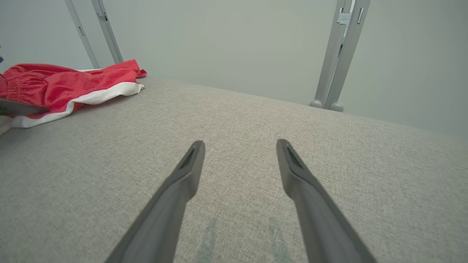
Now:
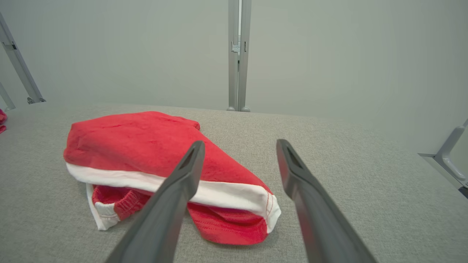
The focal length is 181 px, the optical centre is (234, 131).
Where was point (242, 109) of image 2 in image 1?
[333, 104]
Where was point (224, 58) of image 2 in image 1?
[323, 33]
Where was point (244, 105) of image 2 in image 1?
[337, 100]
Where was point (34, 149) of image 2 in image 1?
[80, 134]
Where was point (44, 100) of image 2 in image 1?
hidden
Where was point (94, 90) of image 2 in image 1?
[168, 66]
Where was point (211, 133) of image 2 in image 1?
[314, 155]
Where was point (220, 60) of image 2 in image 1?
[316, 36]
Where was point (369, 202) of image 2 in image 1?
out of view
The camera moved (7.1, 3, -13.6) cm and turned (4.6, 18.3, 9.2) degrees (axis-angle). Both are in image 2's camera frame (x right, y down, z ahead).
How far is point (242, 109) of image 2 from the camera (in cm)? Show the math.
Same point in image 1: (333, 104)
Lens distortion: small
Without the rotation = (333, 104) rotated by (-4.6, -18.3, -9.2) degrees = (263, 111)
Disparity in x = 263 - 242 = 21 px
Pixels from centre = 263 - 234 = 29 px
Depth = (focal length * move right - pixels from centre * move ahead) / disparity = (181 * 7.1 - 29 * (-13.6)) / 21 = (1285.1 - (-394.4)) / 21 = 1679.5 / 21 = 80.0 cm
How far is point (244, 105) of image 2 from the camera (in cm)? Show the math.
Same point in image 1: (337, 100)
Lens distortion: small
Without the rotation = (337, 100) rotated by (-4.6, -18.3, -9.2) degrees = (266, 108)
Disparity in x = 266 - 244 = 22 px
Pixels from centre = 266 - 234 = 32 px
Depth = (focal length * move right - pixels from centre * move ahead) / disparity = (181 * 7.1 - 32 * (-13.6)) / 22 = (1285.1 - (-435.2)) / 22 = 1720.3 / 22 = 78.2 cm
